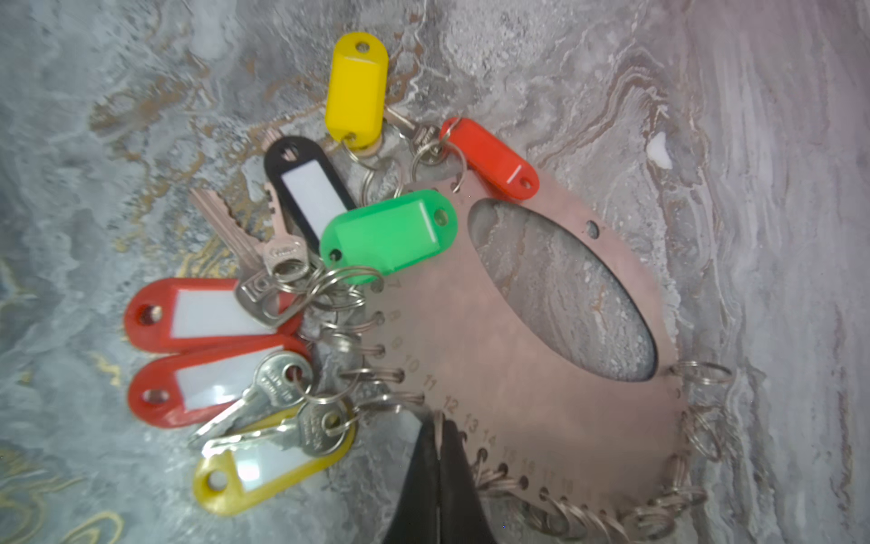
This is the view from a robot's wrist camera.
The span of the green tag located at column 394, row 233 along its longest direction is 47 millimeters.
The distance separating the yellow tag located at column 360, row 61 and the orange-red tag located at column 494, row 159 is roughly 65 millimeters.
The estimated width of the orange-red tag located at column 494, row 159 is 17 millimeters.
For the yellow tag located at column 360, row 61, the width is 21 millimeters.
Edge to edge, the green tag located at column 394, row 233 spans 22 millimeters.
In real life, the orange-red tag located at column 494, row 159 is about 45 millimeters long.
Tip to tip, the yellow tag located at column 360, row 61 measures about 46 millimeters.
